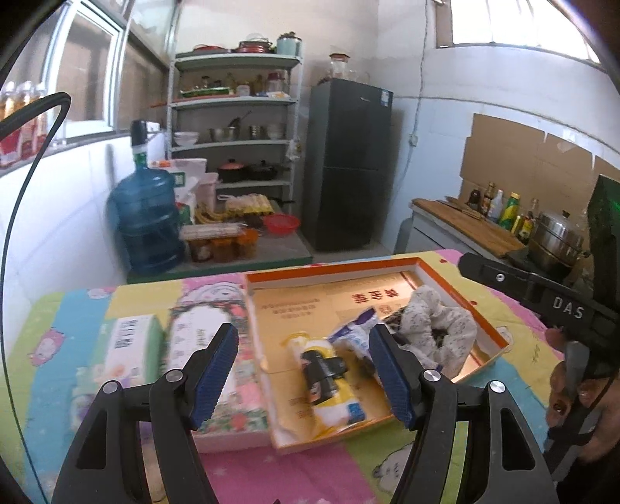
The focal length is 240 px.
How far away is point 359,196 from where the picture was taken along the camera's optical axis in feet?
6.381

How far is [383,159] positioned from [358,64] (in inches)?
45.14

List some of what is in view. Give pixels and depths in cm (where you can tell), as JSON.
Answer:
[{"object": "yellow-and-white soft pack", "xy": [329, 392], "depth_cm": 17.7}, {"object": "shelf rack", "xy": [232, 154], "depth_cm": 188.2}, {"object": "orange-rimmed cardboard box lid", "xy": [329, 271], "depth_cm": 35.4}, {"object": "purple-and-white soft pack", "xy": [355, 330], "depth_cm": 25.0}, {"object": "dark fridge", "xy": [348, 163], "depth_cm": 175.5}, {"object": "blue water jug", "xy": [145, 225]}]

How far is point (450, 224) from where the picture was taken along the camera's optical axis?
91.0 cm

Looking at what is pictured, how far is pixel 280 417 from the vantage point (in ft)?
0.596

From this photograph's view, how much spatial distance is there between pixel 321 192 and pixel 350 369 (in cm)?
173.7

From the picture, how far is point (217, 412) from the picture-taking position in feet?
0.434

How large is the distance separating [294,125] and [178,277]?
1.415 meters

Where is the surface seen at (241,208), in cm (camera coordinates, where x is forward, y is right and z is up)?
(130.5, -36.2, 32.4)

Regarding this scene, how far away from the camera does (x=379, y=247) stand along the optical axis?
2304 mm

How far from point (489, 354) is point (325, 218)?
1.800 metres

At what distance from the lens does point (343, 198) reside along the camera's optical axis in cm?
190.5

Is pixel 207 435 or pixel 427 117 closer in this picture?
pixel 207 435

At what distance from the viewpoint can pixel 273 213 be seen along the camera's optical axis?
1.385 metres

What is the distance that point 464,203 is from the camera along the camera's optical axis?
1.220 meters

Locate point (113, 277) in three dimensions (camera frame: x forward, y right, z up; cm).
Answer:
(66.4, -70.0, -4.5)

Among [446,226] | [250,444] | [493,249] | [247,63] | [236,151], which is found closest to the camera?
[250,444]

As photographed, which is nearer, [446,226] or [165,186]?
[165,186]
